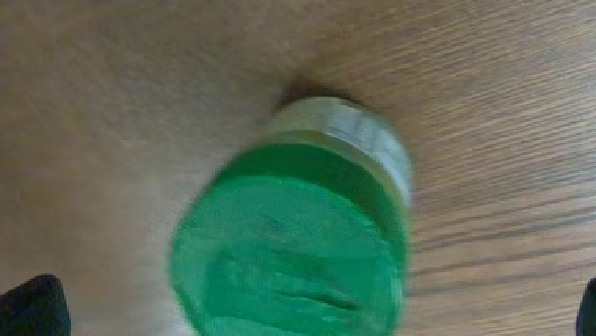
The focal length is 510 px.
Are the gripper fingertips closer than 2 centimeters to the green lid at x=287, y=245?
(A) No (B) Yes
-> A
